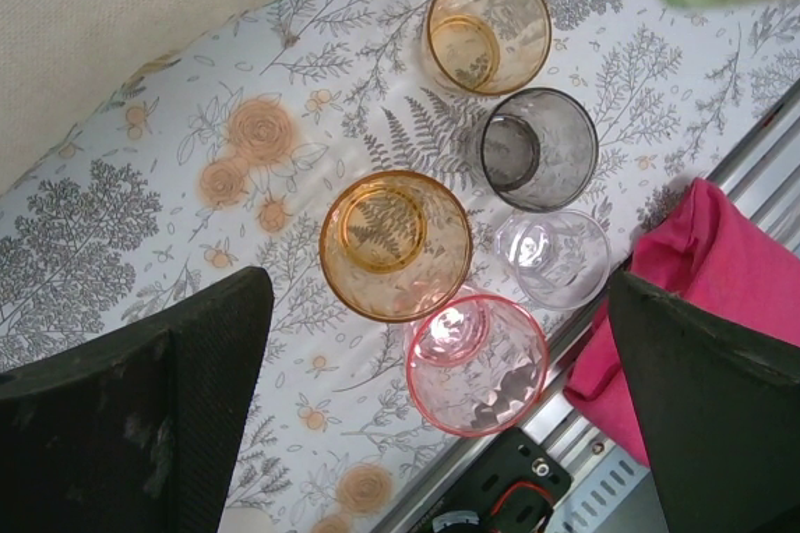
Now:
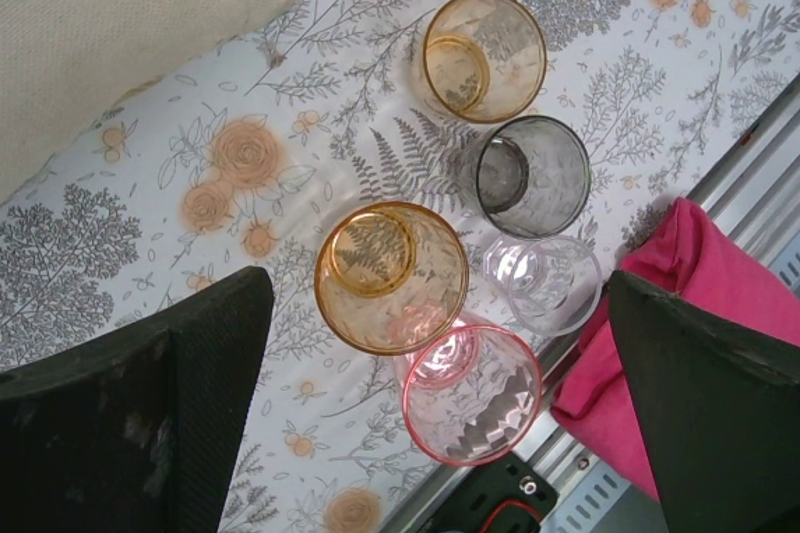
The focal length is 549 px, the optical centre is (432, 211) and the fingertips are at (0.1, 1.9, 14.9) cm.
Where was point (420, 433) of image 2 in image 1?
[431, 411]
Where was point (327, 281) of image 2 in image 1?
[339, 257]
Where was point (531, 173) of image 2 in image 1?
[542, 152]
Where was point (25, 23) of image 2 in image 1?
out of view
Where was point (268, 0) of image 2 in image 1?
out of view
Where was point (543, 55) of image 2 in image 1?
[549, 28]
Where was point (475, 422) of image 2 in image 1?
[486, 401]
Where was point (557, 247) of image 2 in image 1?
[569, 226]
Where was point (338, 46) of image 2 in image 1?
[350, 27]
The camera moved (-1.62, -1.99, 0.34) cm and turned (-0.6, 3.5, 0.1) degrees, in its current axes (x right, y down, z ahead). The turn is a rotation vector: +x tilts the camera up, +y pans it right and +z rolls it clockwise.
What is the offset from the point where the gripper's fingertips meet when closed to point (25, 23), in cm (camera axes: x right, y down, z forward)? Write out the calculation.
Match in image 1: out of view, so can't triangulate
Depth ≈ 21.5 cm
Right of the camera ≈ -16.2 cm
Down from the camera ≈ -7.5 cm
Offset = (right, down, depth) − fingertips = (-16.2, -7.5, 21.5) − (0.1, 1.9, 14.9) = (-16.3, -9.4, 6.6) cm
Between the fingers? no
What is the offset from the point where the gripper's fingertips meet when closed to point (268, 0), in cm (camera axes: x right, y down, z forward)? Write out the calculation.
Match in image 1: out of view, so can't triangulate
Depth ≈ 27.6 cm
Right of the camera = (x − centre x) × depth ÷ focal length = (268 − 432) × 27.6 ÷ 549 = -8.2 cm
Down from the camera = (y − centre y) × depth ÷ focal length = (0 − 211) × 27.6 ÷ 549 = -10.6 cm
Offset = (right, down, depth) − fingertips = (-8.2, -10.6, 27.6) − (0.1, 1.9, 14.9) = (-8.3, -12.5, 12.7) cm
Between the fingers? no
